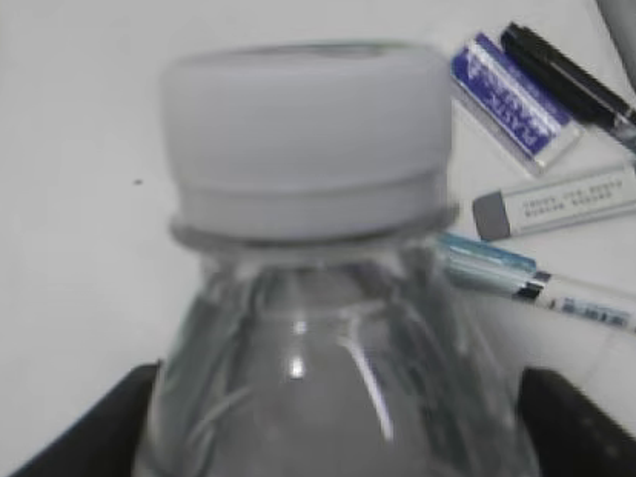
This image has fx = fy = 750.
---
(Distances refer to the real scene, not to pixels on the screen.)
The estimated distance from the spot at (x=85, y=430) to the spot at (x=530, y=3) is 21.8 centimeters.
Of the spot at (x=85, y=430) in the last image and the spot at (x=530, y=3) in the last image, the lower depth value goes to the spot at (x=85, y=430) in the last image.
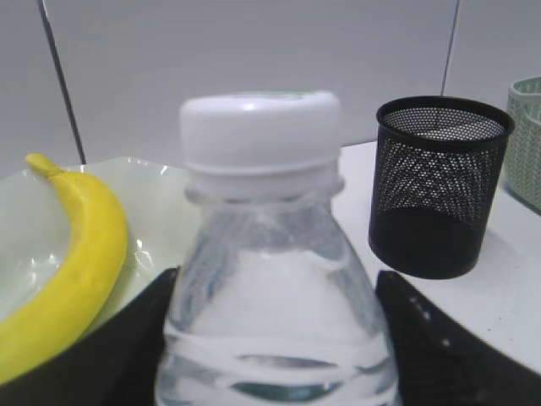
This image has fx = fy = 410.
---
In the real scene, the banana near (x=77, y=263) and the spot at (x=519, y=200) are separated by 35.1 centimeters, point to point.
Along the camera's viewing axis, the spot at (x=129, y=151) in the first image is 25.2 centimeters out.
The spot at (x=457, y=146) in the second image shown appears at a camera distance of 23.7 centimeters.
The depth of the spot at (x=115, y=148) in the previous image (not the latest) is 25.2 centimeters.
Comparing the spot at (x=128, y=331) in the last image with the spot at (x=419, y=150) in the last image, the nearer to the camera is the spot at (x=128, y=331) in the last image.
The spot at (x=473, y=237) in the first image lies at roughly 25.1 centimeters from the camera.
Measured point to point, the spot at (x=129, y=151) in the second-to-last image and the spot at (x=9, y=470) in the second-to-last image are 10.7 centimeters apart.
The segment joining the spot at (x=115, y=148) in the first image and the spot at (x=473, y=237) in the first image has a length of 12.3 centimeters.
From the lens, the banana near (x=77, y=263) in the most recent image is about 24.8 centimeters away.
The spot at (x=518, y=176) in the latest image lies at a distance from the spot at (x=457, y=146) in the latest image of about 15.9 centimeters.
